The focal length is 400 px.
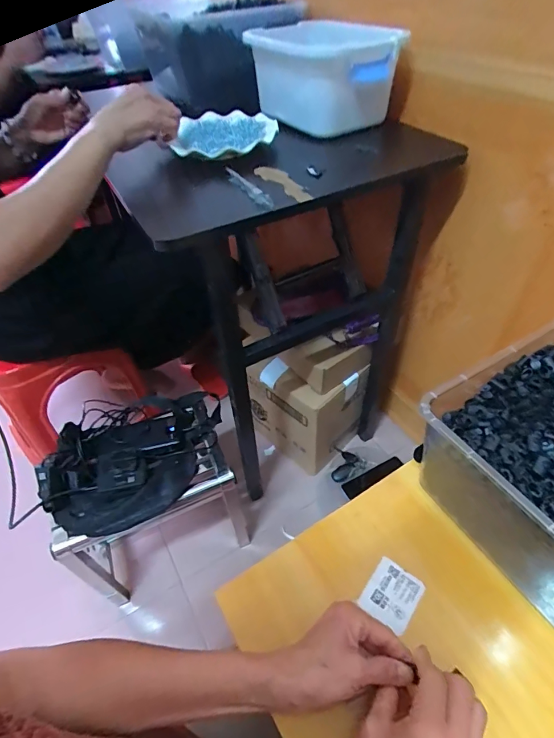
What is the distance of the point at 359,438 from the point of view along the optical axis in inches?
44.44

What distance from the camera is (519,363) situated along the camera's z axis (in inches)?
17.70

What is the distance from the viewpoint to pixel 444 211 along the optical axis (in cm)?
70.1

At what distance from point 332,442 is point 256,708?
734 mm

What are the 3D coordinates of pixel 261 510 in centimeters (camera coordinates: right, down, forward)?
(-4.0, 35.8, 100.9)

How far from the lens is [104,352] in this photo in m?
0.813

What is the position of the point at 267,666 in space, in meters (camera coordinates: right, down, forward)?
(-0.008, 0.239, 0.320)

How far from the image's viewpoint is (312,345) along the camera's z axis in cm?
86.8

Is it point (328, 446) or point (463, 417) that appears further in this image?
point (328, 446)

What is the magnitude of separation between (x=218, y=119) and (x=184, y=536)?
0.903 meters

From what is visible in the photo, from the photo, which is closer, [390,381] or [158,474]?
[158,474]

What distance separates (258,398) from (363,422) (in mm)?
300

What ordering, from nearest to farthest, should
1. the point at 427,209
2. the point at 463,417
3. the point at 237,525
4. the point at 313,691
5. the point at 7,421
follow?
the point at 313,691, the point at 463,417, the point at 427,209, the point at 7,421, the point at 237,525

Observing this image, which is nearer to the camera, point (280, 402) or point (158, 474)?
point (158, 474)

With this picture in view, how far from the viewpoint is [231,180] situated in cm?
55.5

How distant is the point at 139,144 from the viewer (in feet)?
1.914

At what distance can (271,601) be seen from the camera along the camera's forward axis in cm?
41.7

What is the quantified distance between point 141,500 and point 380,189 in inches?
25.05

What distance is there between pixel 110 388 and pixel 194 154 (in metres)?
0.748

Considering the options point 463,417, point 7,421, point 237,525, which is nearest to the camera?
point 463,417

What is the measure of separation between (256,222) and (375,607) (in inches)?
17.77

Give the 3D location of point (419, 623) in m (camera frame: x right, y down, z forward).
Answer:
(0.155, 0.277, 0.434)

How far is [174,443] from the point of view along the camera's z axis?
2.475 feet
